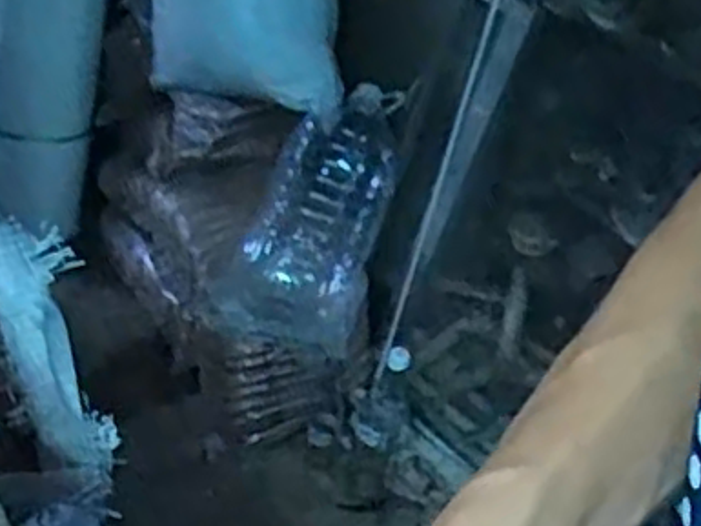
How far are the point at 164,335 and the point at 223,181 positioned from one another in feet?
0.968

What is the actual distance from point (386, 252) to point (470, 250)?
21.7cm

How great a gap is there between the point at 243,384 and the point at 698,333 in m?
1.300

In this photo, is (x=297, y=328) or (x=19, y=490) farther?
(x=297, y=328)

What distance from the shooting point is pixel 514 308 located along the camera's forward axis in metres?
1.802

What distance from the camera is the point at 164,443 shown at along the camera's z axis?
5.688 feet

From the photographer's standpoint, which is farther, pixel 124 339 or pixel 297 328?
pixel 124 339

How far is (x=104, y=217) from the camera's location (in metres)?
1.961

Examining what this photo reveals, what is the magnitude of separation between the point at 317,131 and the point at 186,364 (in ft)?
1.453

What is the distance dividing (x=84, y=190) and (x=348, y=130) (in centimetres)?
59.6

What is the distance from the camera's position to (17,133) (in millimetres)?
2001

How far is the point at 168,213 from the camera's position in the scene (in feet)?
6.161

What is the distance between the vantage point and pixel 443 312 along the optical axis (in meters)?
1.912

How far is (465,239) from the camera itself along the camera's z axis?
188.2 cm

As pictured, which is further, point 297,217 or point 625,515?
point 297,217

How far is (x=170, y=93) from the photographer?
1.838m

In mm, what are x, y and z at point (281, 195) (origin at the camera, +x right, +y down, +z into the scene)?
(-107, -104, 1607)

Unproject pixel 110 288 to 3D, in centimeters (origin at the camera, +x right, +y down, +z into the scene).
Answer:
(-44.4, 4.7, 190.0)

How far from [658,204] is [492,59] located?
36.2 cm

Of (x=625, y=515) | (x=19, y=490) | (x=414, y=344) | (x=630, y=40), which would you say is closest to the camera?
(x=625, y=515)

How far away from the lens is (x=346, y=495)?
1685 mm

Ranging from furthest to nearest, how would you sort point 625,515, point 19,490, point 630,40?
point 630,40, point 19,490, point 625,515

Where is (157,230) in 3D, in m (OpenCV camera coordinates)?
(-0.354, -0.060, 1.890)
